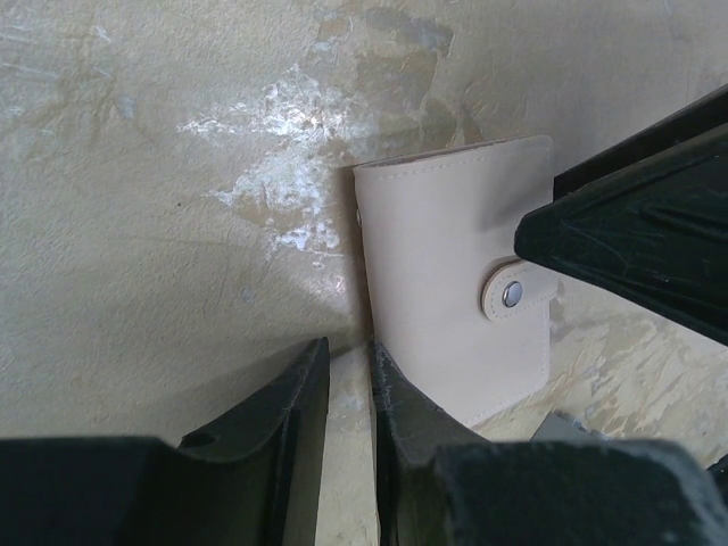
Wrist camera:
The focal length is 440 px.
Query: Which is farther from the spot the photo was taken from, point (130, 55) or point (515, 266)?
Result: Point (515, 266) is more distant.
Query: Which is farther from the spot the photo was taken from, point (159, 192) or point (600, 380)?
Result: Point (600, 380) is more distant.
Query: Which is farther from the spot the photo was taken from, point (671, 117) or point (238, 462)?
Result: Point (671, 117) is more distant.
Query: Estimate the camera's range to point (662, 59). (in cm)
Result: It's roughly 19.9 centimeters from the lens.
